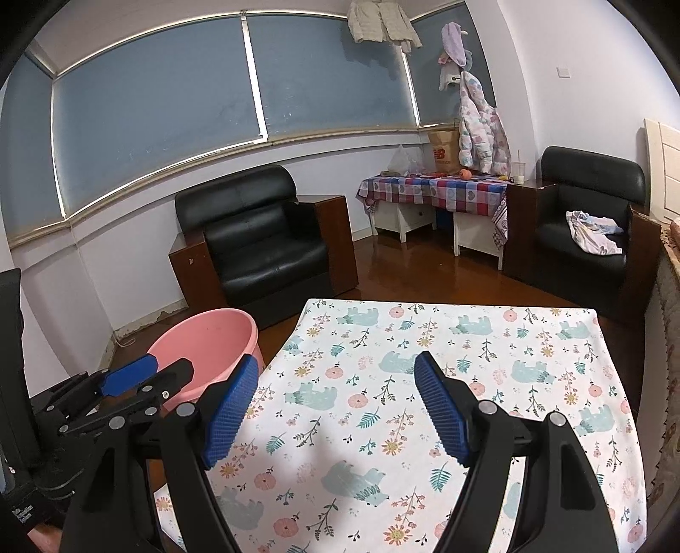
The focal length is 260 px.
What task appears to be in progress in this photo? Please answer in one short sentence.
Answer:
Grippers are positioned over a patterned cloth, possibly in preparation for handling it, although the exact task is not clear.
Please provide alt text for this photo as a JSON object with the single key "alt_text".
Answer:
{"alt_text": "Black grippers with blue pads above a white cloth printed with animals and plants, in a room with a pink tub and black armchairs."}
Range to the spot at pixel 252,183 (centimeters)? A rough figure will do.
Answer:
153
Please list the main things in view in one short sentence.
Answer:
The view includes black gripper jaws with blue pads, a patterned white cloth, a pink tub, two black armchairs, a table with a checked cover, hanging clothes and windows with blinds.
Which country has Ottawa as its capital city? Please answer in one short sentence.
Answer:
Ottawa is the capital city of Canada.
